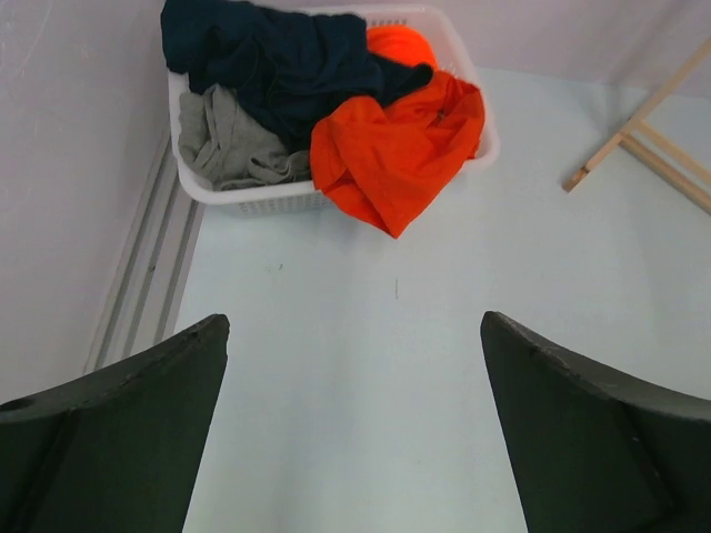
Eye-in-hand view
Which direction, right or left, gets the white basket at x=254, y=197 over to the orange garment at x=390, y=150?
right
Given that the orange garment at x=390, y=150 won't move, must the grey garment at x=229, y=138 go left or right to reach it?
right
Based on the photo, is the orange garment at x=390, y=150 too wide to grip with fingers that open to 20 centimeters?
no
